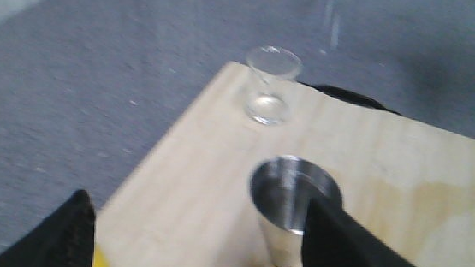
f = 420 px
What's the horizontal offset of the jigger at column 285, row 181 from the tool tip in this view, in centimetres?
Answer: right: 4.8
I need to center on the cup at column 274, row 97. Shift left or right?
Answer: right
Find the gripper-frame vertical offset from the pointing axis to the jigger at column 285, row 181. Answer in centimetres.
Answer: down: 4.9
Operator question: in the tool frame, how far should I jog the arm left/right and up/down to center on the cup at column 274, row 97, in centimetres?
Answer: right: 8.3; down: 8.1
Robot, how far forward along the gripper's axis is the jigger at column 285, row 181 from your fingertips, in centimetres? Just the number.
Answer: 10.3
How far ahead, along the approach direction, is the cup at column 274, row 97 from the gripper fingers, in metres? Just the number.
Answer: 0.329
